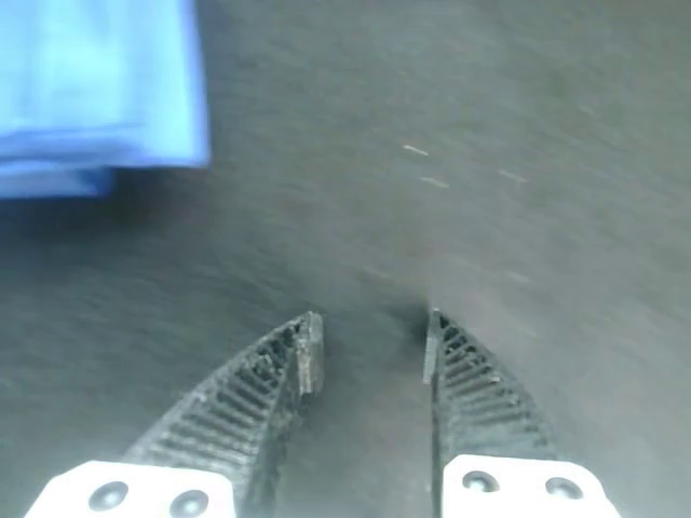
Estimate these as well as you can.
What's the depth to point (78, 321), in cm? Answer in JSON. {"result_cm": 11.9}
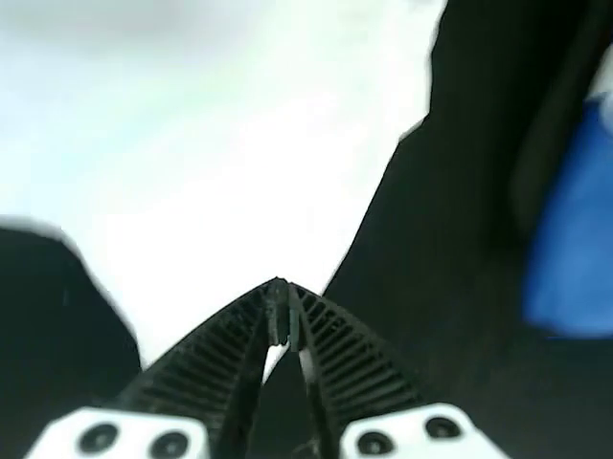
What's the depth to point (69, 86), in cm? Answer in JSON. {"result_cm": 21.5}
